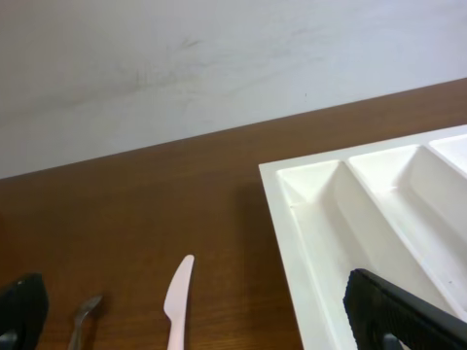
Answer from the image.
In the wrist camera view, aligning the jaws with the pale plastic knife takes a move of 22 mm to the left and 164 mm down.
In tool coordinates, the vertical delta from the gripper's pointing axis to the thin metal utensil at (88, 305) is 179 mm down.
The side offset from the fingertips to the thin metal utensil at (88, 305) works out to 109 mm to the left.
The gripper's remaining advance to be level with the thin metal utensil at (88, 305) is 151 mm.
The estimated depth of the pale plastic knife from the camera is 290 mm.
